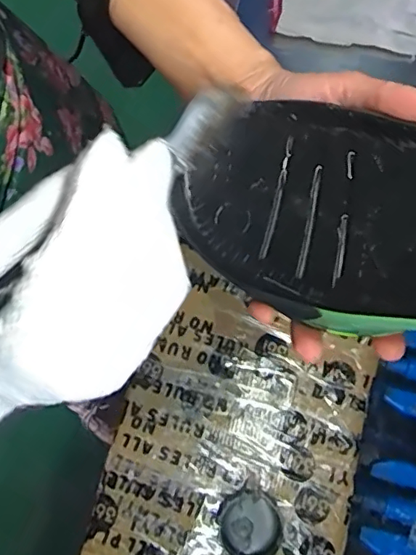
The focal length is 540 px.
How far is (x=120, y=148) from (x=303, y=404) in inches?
16.25

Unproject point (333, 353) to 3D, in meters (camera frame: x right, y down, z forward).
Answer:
(0.131, 0.078, 0.577)

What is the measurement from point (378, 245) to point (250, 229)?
0.06 metres

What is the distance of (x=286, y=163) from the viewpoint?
0.28m

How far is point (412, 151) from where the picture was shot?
0.783ft

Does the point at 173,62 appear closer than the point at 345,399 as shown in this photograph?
Yes

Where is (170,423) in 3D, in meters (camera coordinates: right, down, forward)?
(-0.038, 0.147, 0.570)

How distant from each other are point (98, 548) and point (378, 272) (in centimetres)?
44.9

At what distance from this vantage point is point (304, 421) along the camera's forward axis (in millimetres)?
568

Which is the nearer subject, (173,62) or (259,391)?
(173,62)

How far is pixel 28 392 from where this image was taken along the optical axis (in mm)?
214

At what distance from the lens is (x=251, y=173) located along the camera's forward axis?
0.930 feet

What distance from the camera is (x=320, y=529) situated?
1.817 ft

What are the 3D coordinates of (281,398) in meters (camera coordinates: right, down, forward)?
(0.076, 0.123, 0.574)

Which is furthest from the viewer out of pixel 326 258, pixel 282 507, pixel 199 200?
pixel 282 507

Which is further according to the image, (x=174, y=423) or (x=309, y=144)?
(x=174, y=423)

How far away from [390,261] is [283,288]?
5.0cm

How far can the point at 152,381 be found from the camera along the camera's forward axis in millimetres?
575

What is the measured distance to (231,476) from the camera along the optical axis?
562 millimetres

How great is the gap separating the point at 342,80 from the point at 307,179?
5.2cm

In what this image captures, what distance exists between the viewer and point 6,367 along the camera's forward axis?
0.20 metres

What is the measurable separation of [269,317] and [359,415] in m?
0.35

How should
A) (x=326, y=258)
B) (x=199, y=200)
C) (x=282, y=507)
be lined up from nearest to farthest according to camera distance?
(x=326, y=258)
(x=199, y=200)
(x=282, y=507)
